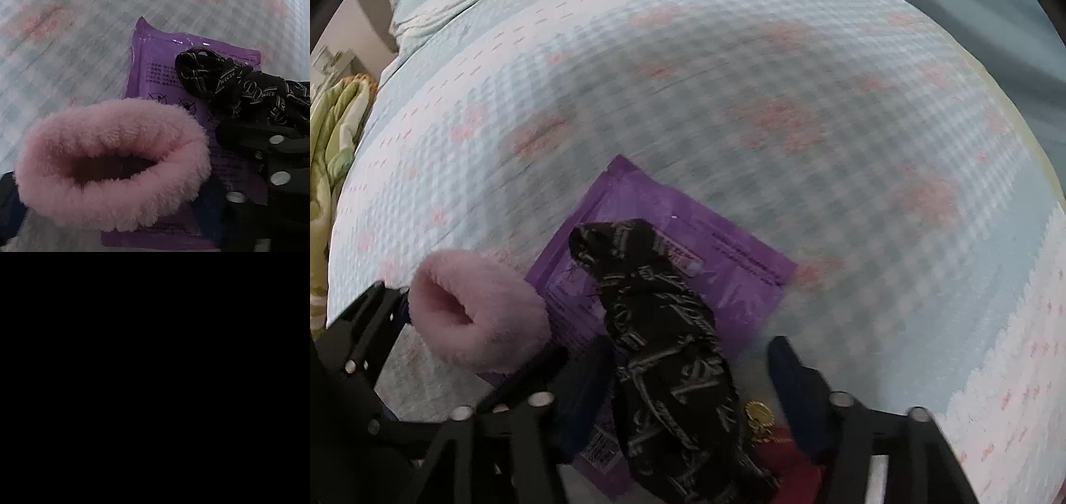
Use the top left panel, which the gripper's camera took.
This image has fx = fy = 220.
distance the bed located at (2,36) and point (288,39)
Approx. 9.2 in
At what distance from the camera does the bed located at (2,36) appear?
Approx. 4.5 in
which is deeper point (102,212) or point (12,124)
Point (12,124)
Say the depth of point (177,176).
Approx. 3.0 in
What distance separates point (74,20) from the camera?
Approx. 4.9 in
